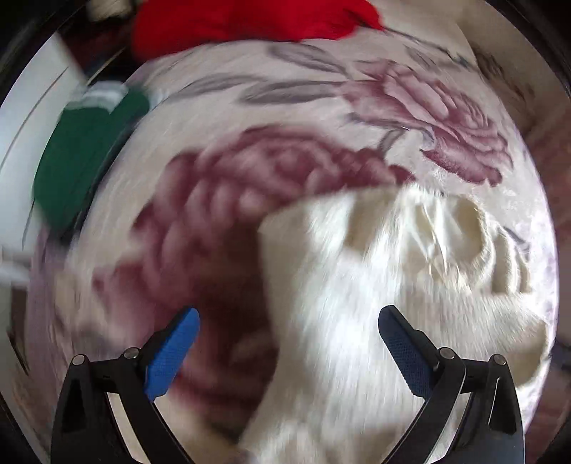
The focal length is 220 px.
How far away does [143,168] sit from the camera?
0.927 feet

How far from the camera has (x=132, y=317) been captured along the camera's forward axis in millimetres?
213

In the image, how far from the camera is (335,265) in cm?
19.2

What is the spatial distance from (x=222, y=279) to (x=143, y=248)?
0.393 ft

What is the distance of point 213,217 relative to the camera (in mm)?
250

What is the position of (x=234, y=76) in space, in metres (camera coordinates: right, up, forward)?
(-0.109, 0.343, 0.351)

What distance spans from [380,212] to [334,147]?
12.4cm

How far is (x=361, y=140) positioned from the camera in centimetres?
29.4

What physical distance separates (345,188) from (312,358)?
0.20 metres

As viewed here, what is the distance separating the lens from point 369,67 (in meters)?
0.36

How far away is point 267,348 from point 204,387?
3.48 inches

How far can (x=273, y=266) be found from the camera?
204 millimetres

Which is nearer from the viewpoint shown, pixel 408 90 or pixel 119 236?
pixel 119 236

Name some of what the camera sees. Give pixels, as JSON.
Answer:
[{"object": "bright red knitted garment", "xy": [249, 25]}]

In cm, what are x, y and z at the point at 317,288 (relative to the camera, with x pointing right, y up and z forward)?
(2.5, -3.9, 18.1)

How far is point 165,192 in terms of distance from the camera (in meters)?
0.26

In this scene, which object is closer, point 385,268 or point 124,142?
point 385,268

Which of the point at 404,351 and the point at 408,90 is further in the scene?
the point at 408,90
